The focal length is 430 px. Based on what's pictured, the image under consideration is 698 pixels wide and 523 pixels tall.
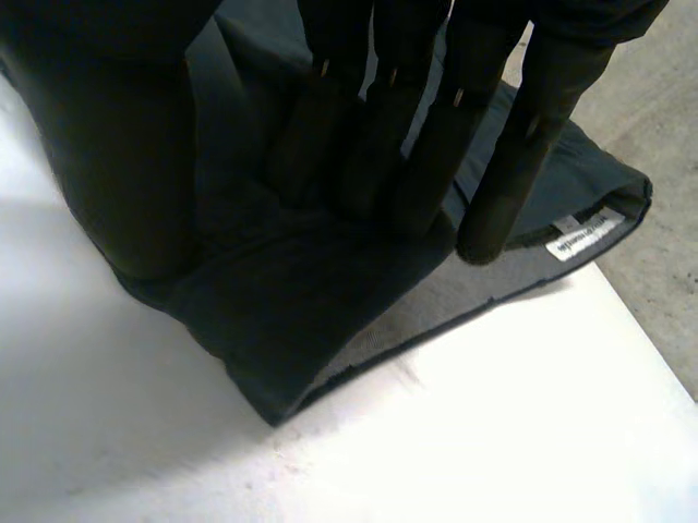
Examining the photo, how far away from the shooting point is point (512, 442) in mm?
179

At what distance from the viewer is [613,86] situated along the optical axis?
1.881ft

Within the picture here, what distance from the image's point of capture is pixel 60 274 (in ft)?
0.334

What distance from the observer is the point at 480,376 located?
192 mm

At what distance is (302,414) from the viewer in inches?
4.75

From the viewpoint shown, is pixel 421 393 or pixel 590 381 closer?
pixel 421 393

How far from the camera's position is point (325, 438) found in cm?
12.1

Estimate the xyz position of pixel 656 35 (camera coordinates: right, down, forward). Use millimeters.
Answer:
(398, -286, 546)

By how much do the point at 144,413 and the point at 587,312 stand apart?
1.265ft

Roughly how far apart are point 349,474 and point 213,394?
44mm

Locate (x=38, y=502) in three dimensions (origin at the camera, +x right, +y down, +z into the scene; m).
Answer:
(-0.055, 0.044, 0.076)

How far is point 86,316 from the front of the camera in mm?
100

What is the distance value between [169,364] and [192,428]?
0.017 m

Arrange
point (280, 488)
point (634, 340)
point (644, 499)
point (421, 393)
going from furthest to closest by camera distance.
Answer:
point (634, 340) > point (644, 499) > point (421, 393) > point (280, 488)

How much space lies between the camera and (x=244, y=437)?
0.350ft

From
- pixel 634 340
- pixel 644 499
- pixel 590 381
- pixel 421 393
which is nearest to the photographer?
pixel 421 393

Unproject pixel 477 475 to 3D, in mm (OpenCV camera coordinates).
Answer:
(47, 78, 153)

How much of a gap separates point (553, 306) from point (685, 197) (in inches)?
13.19

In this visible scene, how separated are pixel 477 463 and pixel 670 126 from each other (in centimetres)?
56.3

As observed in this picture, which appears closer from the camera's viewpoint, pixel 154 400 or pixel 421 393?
pixel 154 400

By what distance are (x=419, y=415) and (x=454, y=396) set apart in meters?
0.026

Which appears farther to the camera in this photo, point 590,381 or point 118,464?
point 590,381

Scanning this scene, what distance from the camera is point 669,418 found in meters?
0.364
